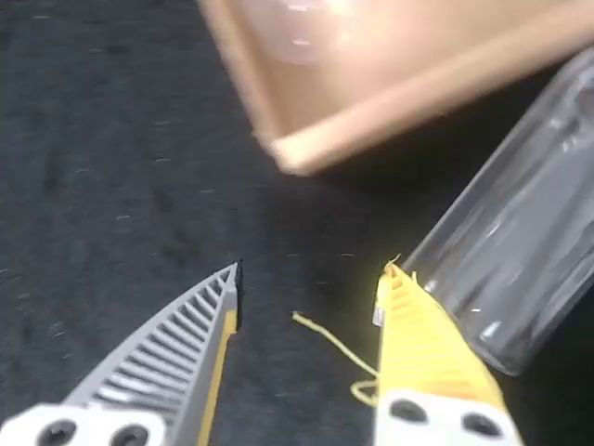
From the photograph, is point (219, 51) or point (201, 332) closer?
point (201, 332)

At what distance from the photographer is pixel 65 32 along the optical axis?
16.6 cm

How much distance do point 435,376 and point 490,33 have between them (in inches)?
4.58

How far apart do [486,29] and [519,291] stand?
89 millimetres

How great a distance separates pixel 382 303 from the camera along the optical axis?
11.6 centimetres

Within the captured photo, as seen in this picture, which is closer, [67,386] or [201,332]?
[201,332]

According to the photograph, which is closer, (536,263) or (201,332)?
(201,332)

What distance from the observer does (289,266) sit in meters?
0.153

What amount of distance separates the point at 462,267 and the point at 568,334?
4.0 centimetres

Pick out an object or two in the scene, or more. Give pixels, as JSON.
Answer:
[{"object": "clear bottle", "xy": [519, 252]}, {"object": "box", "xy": [400, 102]}]

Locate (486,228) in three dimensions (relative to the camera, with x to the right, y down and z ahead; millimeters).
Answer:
(68, 3, 143)

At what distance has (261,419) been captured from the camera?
0.154 meters

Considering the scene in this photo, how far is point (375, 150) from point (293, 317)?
0.218 ft

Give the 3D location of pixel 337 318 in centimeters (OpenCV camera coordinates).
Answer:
(1.8, 3.6, 15.0)

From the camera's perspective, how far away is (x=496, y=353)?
0.142 meters

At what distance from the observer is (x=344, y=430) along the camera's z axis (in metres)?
0.150

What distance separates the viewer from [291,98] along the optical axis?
15.2 centimetres

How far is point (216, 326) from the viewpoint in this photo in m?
0.105
